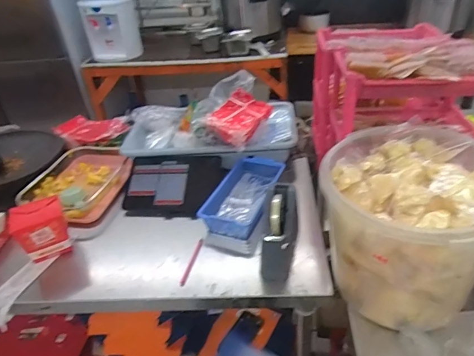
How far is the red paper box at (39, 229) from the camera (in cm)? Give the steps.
Edges: (29, 202), (48, 259)
True size ≈ 13.1 cm
Apparent size = √((48 - 29)² + (259 - 202)²) = 60 px
Focal length ≈ 380 px
Depth = focal length × true size / apparent size = 380 × 13.1 / 60 = 83.0 cm
